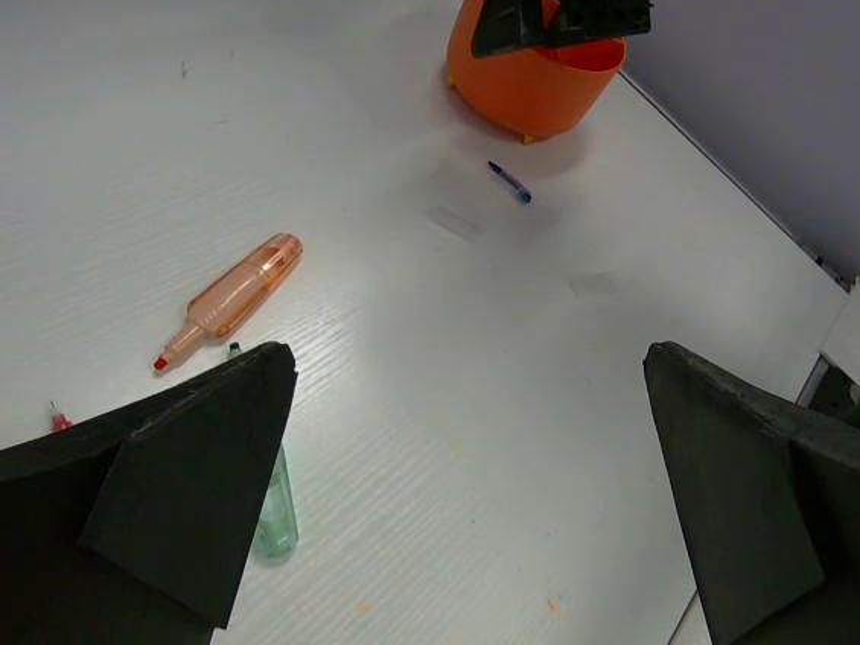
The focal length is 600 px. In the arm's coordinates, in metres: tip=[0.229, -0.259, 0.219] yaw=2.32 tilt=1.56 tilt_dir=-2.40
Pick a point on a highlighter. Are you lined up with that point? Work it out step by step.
Highlighter: at (218, 311)
Going straight down, the gripper lands at: (321, 555)
Offset right in the image ≈ -0.081 m
Offset up in the image ≈ 0.118 m
Image right, in the arm's axes = (cos(yaw), sin(yaw)) = (cos(2.32), sin(2.32)) = (-0.681, 0.732)
Image up, in the arm's axes = (-sin(yaw), cos(yaw)) = (-0.732, -0.681)
Move = offset right * image right + offset up * image up = -0.081 * (-0.681, 0.732) + 0.118 * (-0.732, -0.681) = (-0.031, -0.140) m
Goal = tip + move = (0.229, -0.259) + (-0.031, -0.140) = (0.198, -0.399) m
Distance to move = sqrt((-0.031)^2 + (-0.140)^2) = 0.143 m
Lined up (within 0.02 m)? 0.143 >= 0.02, so no
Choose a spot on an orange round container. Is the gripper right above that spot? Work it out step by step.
Orange round container: at (539, 90)
Going straight down, the gripper lands at: (321, 555)
Offset right in the image ≈ 0.106 m
Offset up in the image ≈ 0.358 m
Image right, in the arm's axes = (cos(yaw), sin(yaw)) = (cos(2.32), sin(2.32)) = (-0.681, 0.732)
Image up, in the arm's axes = (-sin(yaw), cos(yaw)) = (-0.732, -0.681)
Move = offset right * image right + offset up * image up = 0.106 * (-0.681, 0.732) + 0.358 * (-0.732, -0.681) = (-0.334, -0.166) m
Goal = tip + move = (0.229, -0.259) + (-0.334, -0.166) = (-0.105, -0.425) m
Distance to move = sqrt((-0.334)^2 + (-0.166)^2) = 0.373 m
Lined up (within 0.02 m)? 0.373 >= 0.02, so no
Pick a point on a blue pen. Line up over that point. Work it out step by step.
Blue pen: at (509, 180)
Going straight down, the gripper lands at: (321, 555)
Offset right in the image ≈ 0.105 m
Offset up in the image ≈ 0.313 m
Image right, in the arm's axes = (cos(yaw), sin(yaw)) = (cos(2.32), sin(2.32)) = (-0.681, 0.732)
Image up, in the arm's axes = (-sin(yaw), cos(yaw)) = (-0.732, -0.681)
Move = offset right * image right + offset up * image up = 0.105 * (-0.681, 0.732) + 0.313 * (-0.732, -0.681) = (-0.301, -0.136) m
Goal = tip + move = (0.229, -0.259) + (-0.301, -0.136) = (-0.072, -0.395) m
Distance to move = sqrt((-0.301)^2 + (-0.136)^2) = 0.330 m
Lined up already (within 0.02 m)? 0.330 >= 0.02, so no
